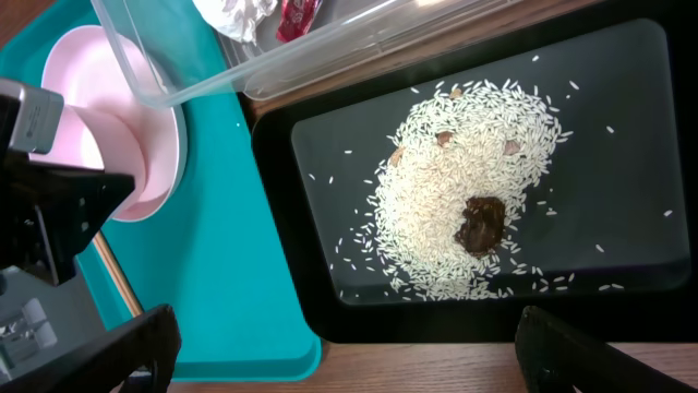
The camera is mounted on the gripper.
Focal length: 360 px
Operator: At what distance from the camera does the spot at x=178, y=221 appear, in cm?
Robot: approx. 37.0 cm
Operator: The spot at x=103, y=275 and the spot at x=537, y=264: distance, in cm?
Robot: approx. 48.3 cm
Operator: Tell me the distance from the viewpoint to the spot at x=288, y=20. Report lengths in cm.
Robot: approx. 25.4 cm
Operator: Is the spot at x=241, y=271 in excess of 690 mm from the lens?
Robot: no
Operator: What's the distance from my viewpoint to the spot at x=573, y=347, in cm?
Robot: approx. 7.2 cm
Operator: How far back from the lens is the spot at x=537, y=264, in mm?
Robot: approx. 249 mm
